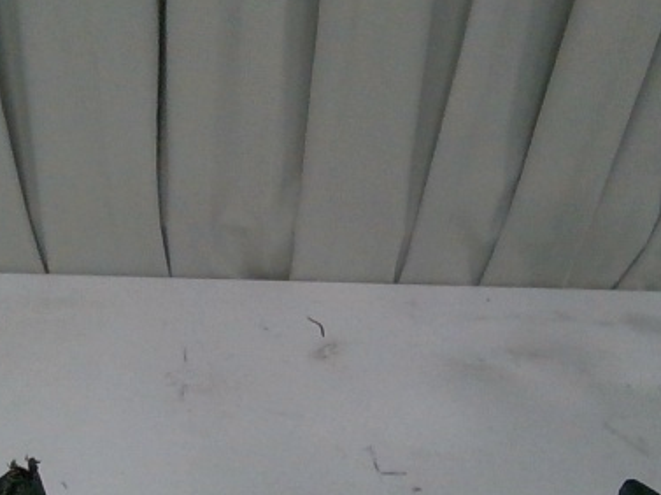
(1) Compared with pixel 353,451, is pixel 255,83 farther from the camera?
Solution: yes
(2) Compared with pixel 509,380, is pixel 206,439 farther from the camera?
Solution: no
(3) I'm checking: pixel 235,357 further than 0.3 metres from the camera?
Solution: yes
